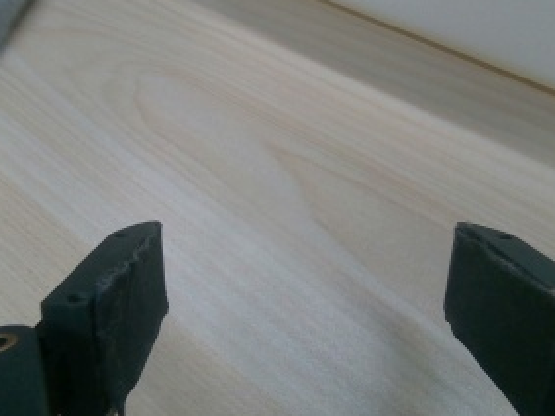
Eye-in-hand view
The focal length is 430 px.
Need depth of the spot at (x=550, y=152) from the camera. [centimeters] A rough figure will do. 16cm
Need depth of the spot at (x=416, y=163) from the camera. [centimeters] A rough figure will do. 16cm
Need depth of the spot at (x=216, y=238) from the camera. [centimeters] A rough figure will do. 14cm
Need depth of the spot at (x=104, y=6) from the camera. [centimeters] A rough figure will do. 22cm
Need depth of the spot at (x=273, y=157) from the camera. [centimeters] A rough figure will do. 16cm
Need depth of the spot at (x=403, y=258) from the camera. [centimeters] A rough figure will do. 14cm
